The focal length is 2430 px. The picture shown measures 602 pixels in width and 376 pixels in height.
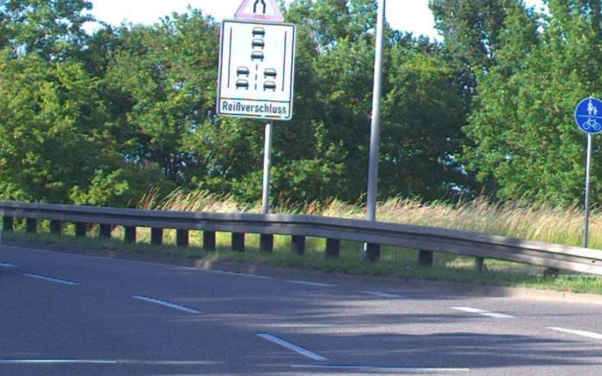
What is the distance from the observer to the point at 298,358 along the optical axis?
2114 centimetres

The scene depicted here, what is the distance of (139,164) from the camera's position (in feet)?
246

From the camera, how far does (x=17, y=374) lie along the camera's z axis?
1878 centimetres

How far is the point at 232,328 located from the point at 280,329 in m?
0.49

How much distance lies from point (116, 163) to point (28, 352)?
173ft

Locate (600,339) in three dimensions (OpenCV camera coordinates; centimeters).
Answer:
(298, 150, 2410)

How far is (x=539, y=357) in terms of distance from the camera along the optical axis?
21.7 m

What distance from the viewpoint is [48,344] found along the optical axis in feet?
72.7

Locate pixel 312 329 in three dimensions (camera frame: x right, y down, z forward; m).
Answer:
(0.12, 1.43, 24.71)

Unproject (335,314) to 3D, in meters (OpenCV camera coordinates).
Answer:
(0.38, 1.39, 26.90)

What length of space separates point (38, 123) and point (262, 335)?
49.3 metres

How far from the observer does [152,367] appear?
64.9 feet

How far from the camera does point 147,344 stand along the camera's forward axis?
22.3m

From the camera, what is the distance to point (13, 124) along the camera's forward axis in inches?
2835

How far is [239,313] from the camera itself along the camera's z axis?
87.7 feet
